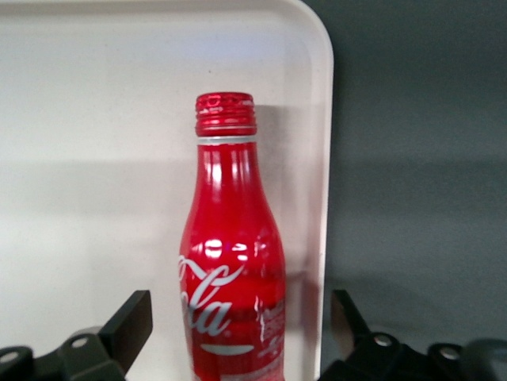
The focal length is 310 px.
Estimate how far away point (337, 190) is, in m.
0.181
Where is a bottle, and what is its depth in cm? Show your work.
Location: (234, 238)
Endpoints: (182, 236), (279, 236)
Apparent size = 279 - 182 = 97 px
Real size: about 4.6 cm
Depth = focal length * real size / apparent size = 310 * 4.6 / 97 = 14.7 cm
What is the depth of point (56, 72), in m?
0.179
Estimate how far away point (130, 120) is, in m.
0.180
